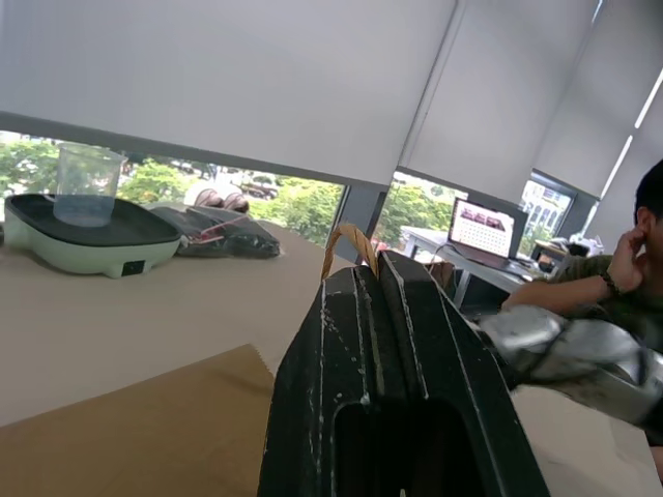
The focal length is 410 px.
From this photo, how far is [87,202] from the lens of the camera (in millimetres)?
522

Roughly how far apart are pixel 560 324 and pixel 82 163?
0.55m

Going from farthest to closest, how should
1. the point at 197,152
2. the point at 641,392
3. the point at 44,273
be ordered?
the point at 197,152, the point at 44,273, the point at 641,392

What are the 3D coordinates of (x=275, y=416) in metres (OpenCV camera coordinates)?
(-0.008, 0.025, 0.061)

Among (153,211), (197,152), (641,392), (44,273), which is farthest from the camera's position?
(197,152)

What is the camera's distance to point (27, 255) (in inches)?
18.65

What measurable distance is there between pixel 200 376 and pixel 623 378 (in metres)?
0.34

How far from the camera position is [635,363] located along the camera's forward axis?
31.2 cm

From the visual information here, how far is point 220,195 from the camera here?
3.848 ft

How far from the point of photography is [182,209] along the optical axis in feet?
2.18

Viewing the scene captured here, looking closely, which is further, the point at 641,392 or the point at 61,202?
the point at 61,202

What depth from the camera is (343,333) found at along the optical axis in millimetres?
65

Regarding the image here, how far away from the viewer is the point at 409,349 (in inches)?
2.42

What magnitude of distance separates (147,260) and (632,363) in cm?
51.6

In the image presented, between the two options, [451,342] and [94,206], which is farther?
[94,206]

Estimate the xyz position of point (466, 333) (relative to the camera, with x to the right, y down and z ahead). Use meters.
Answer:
(0.022, 0.013, 0.065)

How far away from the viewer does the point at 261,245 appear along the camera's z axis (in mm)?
697

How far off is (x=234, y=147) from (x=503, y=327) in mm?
817

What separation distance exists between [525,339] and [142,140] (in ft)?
2.54

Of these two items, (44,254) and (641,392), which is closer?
(641,392)

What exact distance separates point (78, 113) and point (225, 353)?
1.864 feet

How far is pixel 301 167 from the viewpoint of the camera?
1.20 metres

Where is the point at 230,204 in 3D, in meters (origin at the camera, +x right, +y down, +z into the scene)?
(-0.295, -0.136, 1.203)
